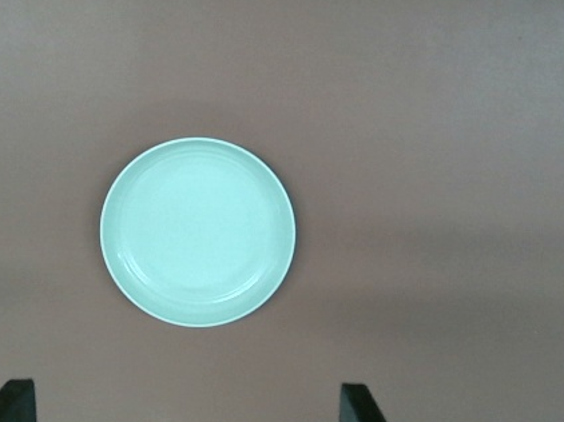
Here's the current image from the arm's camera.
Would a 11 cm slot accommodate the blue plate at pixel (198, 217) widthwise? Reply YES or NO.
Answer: NO.
